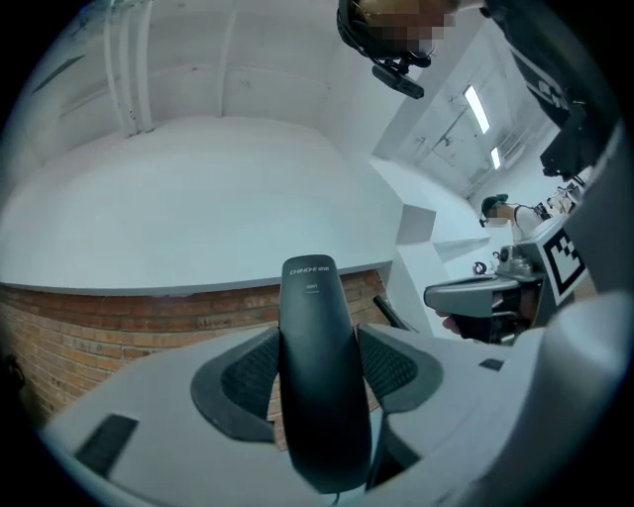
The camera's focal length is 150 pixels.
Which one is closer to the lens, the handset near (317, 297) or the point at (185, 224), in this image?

handset near (317, 297)

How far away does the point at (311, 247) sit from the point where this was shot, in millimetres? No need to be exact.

598

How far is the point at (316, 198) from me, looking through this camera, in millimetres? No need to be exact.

762

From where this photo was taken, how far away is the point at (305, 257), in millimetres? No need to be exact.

120

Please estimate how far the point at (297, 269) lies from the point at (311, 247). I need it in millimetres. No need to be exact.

486

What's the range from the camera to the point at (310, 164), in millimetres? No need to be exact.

930

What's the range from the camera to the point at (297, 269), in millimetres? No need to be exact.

114

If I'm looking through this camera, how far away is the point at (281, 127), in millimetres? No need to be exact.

1175

